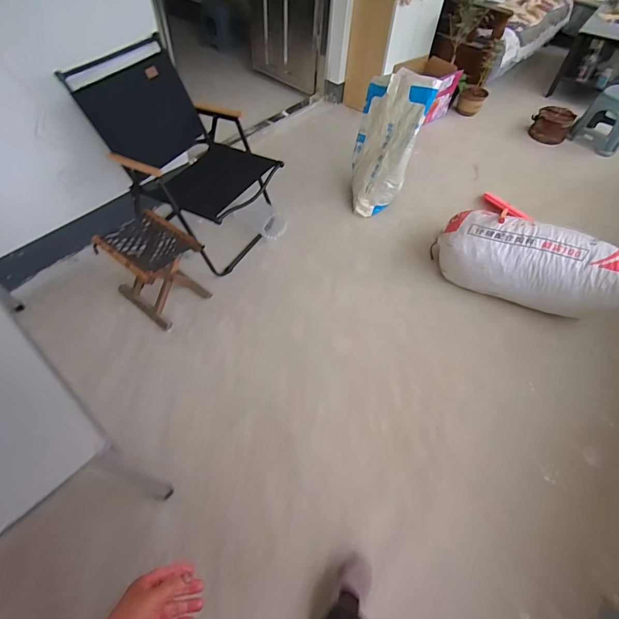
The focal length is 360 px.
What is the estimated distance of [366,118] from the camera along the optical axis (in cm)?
184.3

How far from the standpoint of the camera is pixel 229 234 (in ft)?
5.733

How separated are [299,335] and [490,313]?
0.864 m

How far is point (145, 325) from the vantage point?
1.479 metres

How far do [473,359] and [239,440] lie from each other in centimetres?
95.3

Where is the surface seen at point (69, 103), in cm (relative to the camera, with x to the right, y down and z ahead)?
(-86.2, -74.0, 129.6)

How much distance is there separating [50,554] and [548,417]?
167.1 cm

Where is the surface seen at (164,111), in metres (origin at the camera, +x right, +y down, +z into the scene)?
(-0.604, -0.826, 1.501)

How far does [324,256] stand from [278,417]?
2.683 ft

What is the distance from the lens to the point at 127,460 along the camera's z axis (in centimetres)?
111.1

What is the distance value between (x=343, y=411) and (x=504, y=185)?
177.4 centimetres

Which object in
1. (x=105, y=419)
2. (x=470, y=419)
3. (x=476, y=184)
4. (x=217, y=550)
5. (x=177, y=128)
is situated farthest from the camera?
(x=476, y=184)

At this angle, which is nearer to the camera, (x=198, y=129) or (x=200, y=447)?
(x=200, y=447)

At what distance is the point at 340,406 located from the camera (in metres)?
1.316

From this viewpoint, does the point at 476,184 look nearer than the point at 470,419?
No

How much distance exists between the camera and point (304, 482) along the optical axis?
1.149 m

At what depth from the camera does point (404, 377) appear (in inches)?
55.74

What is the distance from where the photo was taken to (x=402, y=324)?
5.173 feet

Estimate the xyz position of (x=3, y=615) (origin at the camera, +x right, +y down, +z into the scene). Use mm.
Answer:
(-802, 802, 944)

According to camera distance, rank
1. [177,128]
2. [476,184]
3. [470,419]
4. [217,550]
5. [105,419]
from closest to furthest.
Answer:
[217,550]
[105,419]
[470,419]
[177,128]
[476,184]

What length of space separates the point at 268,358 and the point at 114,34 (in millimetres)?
1366

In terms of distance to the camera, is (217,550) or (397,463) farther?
(397,463)

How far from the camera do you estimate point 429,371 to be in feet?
4.686
